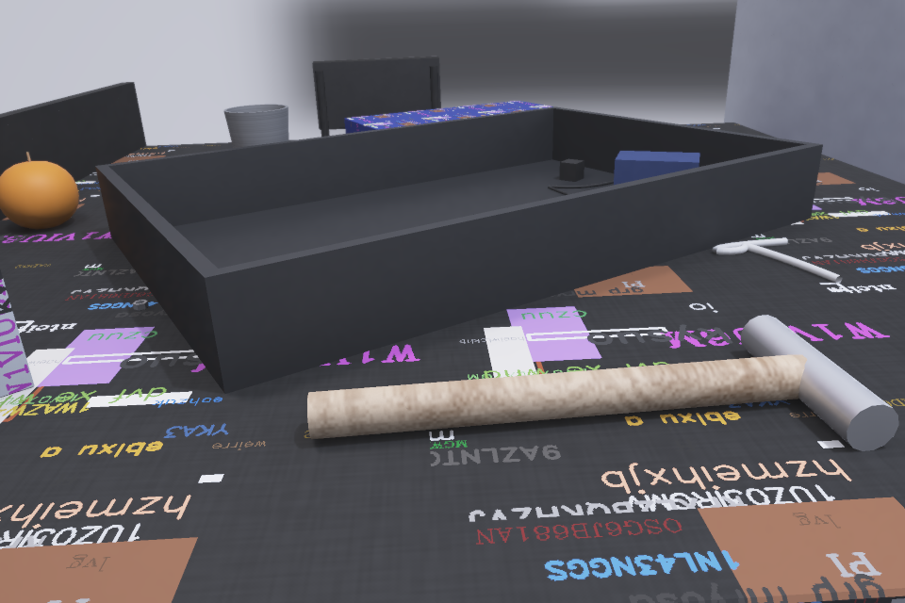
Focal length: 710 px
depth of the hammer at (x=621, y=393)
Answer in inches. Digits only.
14.9
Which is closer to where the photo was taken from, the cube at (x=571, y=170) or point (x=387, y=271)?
point (x=387, y=271)
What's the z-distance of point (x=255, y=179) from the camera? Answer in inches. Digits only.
31.3
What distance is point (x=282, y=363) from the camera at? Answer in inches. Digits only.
17.5
